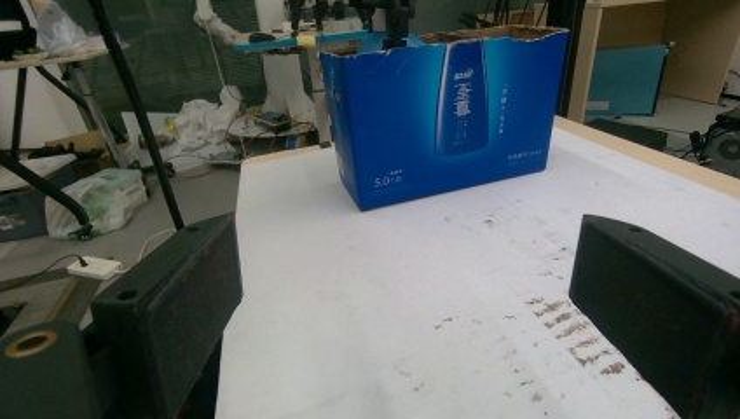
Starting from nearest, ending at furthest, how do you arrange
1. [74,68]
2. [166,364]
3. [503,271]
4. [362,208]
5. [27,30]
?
[166,364]
[503,271]
[362,208]
[27,30]
[74,68]

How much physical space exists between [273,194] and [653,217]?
426 millimetres

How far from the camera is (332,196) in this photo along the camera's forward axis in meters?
0.478

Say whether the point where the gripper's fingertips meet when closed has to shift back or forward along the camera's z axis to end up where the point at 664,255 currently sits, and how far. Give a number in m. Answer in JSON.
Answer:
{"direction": "back", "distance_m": 0.042}

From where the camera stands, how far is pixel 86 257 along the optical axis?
171.0 centimetres

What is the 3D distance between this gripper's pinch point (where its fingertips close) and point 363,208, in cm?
31.8

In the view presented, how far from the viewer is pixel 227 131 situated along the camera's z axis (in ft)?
9.505

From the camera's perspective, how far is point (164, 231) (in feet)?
6.377

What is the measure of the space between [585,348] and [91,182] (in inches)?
96.73

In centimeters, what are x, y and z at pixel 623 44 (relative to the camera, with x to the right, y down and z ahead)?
(195.5, -126.5, 289.2)

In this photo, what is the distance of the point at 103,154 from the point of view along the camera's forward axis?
8.556 feet

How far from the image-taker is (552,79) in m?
0.416

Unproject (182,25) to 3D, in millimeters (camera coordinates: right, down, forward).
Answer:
(-1434, -1408, 2887)

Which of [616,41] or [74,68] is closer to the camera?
[74,68]

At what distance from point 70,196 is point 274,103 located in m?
1.427

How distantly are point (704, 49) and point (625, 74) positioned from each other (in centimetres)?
65.1

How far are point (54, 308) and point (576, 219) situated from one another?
1785 mm

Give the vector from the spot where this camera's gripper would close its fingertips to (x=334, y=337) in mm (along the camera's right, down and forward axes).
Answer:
(-34, 86, 161)

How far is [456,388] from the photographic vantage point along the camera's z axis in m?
0.229

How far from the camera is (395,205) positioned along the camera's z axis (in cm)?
43.9

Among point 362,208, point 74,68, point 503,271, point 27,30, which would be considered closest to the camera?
point 503,271

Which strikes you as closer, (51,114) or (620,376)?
(620,376)

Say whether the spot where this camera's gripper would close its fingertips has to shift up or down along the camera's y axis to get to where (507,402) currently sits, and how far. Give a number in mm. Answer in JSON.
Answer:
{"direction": "down", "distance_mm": 105}

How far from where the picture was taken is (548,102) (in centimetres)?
43.0

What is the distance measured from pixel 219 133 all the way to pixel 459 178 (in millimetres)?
2849

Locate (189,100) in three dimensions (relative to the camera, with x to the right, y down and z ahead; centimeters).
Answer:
(-148.8, -89.7, 311.9)

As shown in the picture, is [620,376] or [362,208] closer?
[620,376]
